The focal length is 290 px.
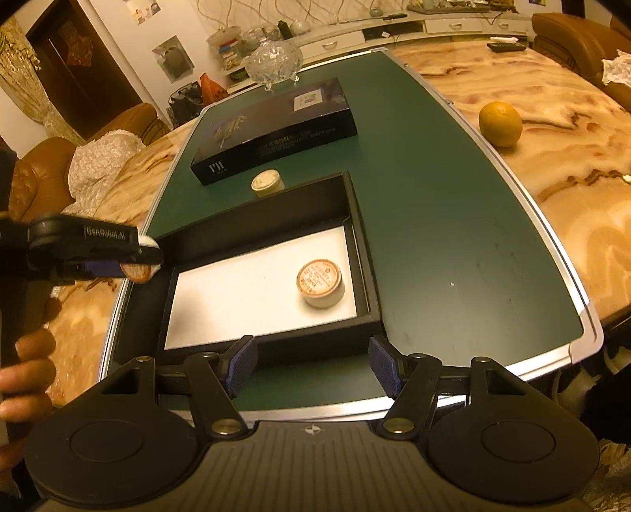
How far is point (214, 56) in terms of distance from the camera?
1.64 metres

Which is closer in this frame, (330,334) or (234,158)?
(330,334)

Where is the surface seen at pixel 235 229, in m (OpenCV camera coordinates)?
(-0.087, -0.047, 0.322)

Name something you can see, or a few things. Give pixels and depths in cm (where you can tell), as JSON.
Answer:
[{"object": "orange", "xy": [500, 123], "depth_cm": 28.1}, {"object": "green mat", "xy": [454, 221], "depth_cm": 27.0}, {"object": "glass bowl", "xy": [274, 59]}]

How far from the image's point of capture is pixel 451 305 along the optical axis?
0.23 metres

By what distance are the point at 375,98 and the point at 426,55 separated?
328mm

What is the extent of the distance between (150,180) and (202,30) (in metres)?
1.77

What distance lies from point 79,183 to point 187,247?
1479 millimetres

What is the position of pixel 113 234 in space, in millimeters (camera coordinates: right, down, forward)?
(-126, -24, 155)

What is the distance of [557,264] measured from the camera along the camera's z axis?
0.667 ft

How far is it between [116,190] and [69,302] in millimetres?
392

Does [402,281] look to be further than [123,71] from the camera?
No

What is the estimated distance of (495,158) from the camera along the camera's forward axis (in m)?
0.29

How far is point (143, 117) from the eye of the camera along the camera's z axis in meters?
1.29

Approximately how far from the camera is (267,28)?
1500 millimetres

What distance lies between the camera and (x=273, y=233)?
0.33 metres

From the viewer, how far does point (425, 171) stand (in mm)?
320

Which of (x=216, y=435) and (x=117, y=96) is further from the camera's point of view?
(x=117, y=96)
